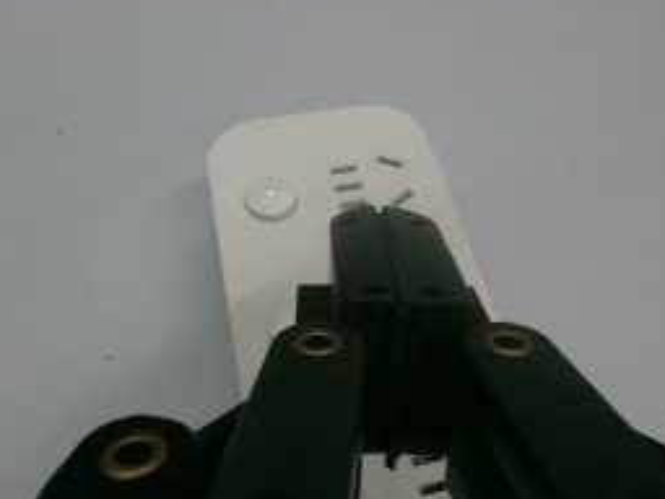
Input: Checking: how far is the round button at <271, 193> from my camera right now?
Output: 15.8 cm.
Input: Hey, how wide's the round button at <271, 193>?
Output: 1.4 cm.
